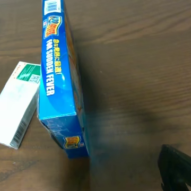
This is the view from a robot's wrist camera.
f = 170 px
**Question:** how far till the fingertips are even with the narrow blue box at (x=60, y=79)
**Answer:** 5.1 cm ahead.

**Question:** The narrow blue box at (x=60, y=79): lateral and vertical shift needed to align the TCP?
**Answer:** Go 1.0 cm left and 2.7 cm up.

